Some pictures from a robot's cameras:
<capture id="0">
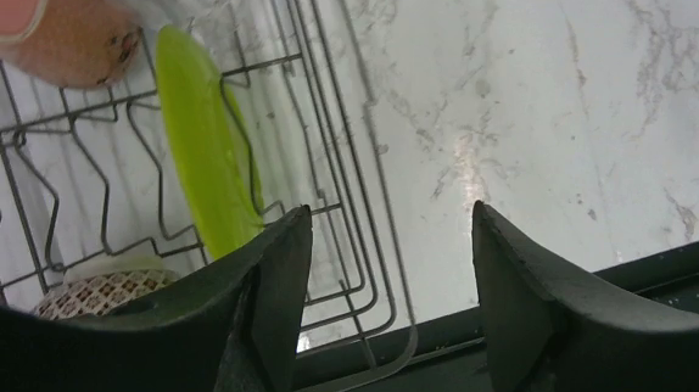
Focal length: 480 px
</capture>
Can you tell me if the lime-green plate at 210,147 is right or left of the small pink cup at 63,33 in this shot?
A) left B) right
B) right
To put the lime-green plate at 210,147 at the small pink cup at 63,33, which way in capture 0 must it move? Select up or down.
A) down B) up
B) up
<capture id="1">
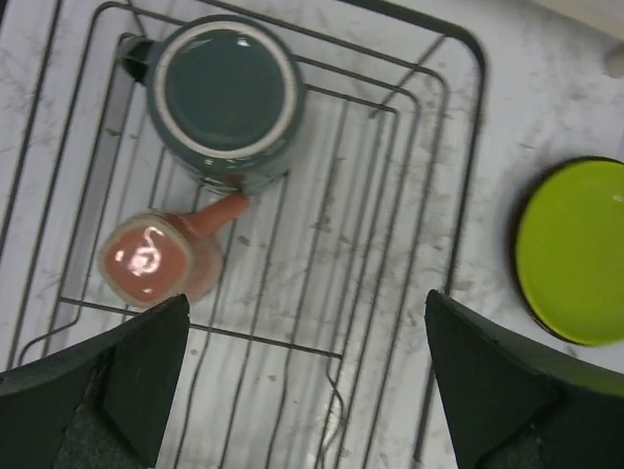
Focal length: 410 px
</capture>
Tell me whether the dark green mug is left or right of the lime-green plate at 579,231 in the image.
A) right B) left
B) left
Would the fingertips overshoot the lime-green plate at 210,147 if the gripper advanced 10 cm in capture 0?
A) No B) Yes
B) Yes
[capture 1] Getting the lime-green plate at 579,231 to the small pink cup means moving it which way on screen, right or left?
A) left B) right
A) left
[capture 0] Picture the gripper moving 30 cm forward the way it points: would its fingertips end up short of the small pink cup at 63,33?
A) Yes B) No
B) No
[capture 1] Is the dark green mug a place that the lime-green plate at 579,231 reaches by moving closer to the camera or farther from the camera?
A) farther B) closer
B) closer
